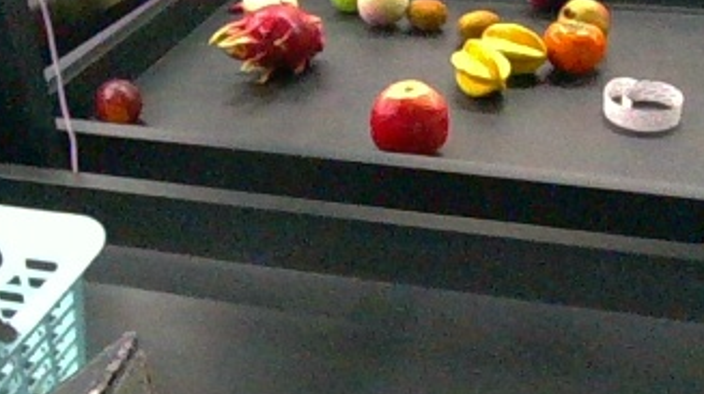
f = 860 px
Input: Suppose I flip the picture like a mirror. Where does the dragon fruit @ [272, 39] land relative to the red apple @ [410, 119]: right or left?
Output: right
Input: In the camera image, which way does the gripper travel when it goes straight from the dragon fruit @ [272, 39] over to the red apple @ [410, 119]: left or right?
Output: right
